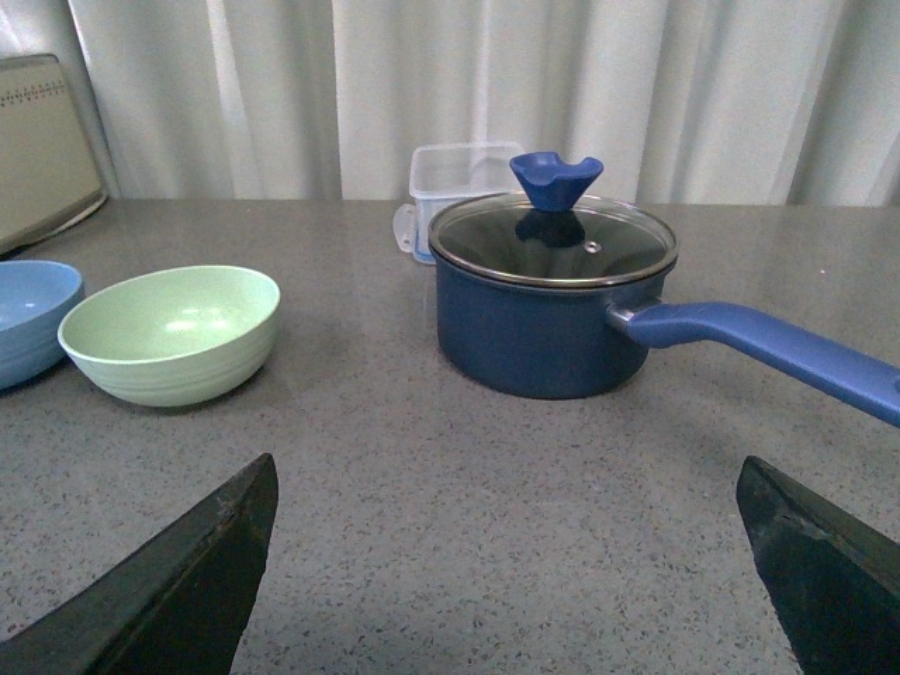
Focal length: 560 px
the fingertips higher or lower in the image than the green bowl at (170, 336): lower
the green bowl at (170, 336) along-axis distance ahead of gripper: 0.280 m
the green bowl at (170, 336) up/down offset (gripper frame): down by 0.130 m
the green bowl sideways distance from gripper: left by 0.214 m
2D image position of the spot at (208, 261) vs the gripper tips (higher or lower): higher
